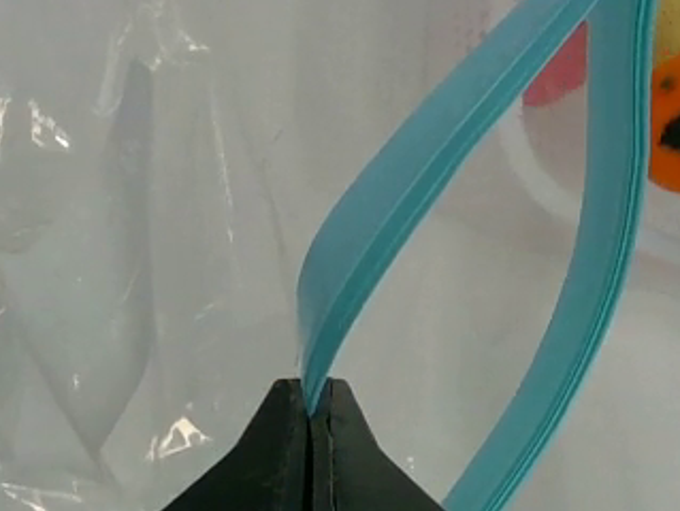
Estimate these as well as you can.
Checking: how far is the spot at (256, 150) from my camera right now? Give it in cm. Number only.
40.5

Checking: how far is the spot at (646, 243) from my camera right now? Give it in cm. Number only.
39.3

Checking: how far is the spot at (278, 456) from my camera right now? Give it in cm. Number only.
10.3

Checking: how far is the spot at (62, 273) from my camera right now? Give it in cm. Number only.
33.5

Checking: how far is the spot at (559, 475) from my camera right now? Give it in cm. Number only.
45.7

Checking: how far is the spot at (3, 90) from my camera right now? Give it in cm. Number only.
34.2

